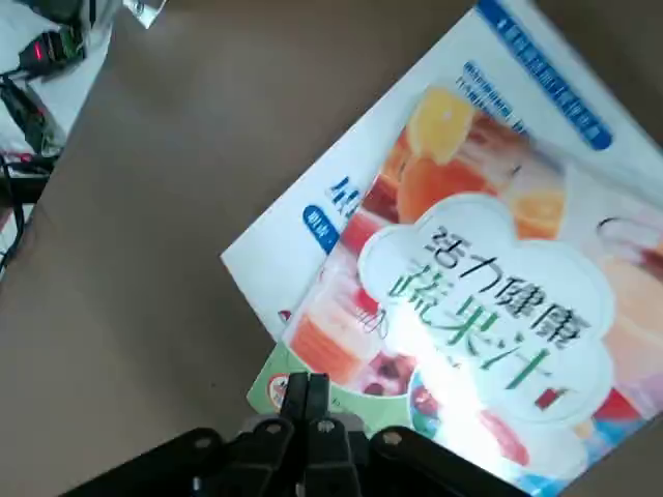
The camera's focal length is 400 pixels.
The segment joining the surface at (313,340) and the surface at (183,410) has a length of 215 millimeters.
In camera coordinates, the surface at (313,340) has a depth of 259 millimeters.
In camera coordinates, the surface at (477,340) has a depth of 213 millimeters.
The depth of the surface at (57,429) minus the depth of the surface at (183,410) comes out to 110 millimeters.
